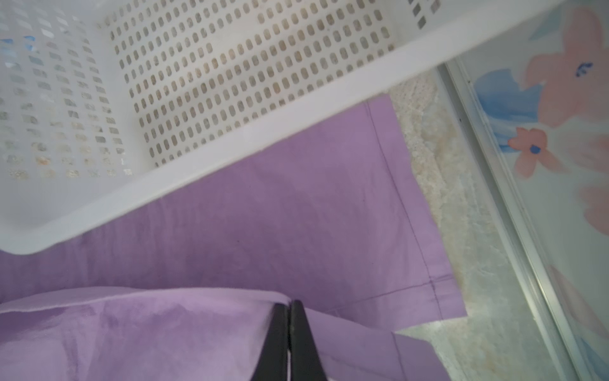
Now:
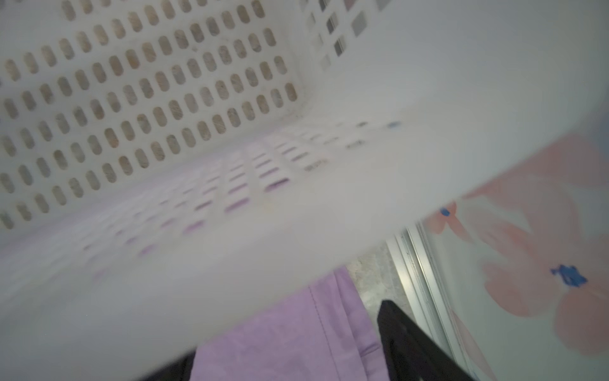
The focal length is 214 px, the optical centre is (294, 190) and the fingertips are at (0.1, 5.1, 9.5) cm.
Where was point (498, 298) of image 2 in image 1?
[598, 224]
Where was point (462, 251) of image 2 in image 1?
[556, 185]
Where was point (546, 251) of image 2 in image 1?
out of view
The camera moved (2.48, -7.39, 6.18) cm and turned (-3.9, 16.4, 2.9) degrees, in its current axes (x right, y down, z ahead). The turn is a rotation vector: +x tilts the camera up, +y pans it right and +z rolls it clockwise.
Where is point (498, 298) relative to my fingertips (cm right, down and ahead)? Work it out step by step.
In image 1: (598, 224)
Lens distortion: small
With the camera's turn undone = (598, 224) rotated by (3.9, -16.4, -2.9) degrees = (464, 192)
Shift in y = 192 - 298 = -106 px
Pixels from centre = 192 - 190 = 2 px
Depth = (focal length · move down - pixels from centre · move ahead) / shift = (214 · (-7.39) - 2 · 6.18) / (-106) = (-1581.46 - 12.36) / (-106) = -1593.82 / (-106) = 15.0 cm
Right of the camera ≈ 14.4 cm
Down from the camera ≈ 7.1 cm
Offset = (right, down, depth) - fingertips = (14.4, 7.1, 15.0) - (0.1, 5.1, 9.5) = (14.3, 2.0, 5.5) cm
Between the fingers? no
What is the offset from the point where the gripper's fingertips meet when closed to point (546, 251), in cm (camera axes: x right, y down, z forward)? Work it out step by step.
In image 1: out of view, so can't triangulate
Depth ≈ 11.7 cm
Right of the camera ≈ 13.9 cm
Down from the camera ≈ 3.1 cm
Offset = (right, down, depth) - fingertips = (13.9, 3.1, 11.7) - (0.1, 5.1, 9.5) = (13.8, -2.0, 2.2) cm
Between the fingers? no
